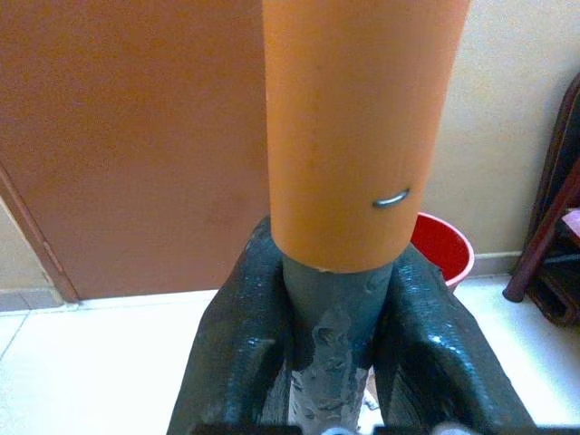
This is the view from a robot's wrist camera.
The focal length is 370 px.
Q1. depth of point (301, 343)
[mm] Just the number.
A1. 72

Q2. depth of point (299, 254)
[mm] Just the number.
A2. 60

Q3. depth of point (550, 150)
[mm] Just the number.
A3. 847

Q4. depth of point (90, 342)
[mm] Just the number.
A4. 933

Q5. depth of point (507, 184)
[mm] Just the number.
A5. 924

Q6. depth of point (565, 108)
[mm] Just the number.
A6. 787

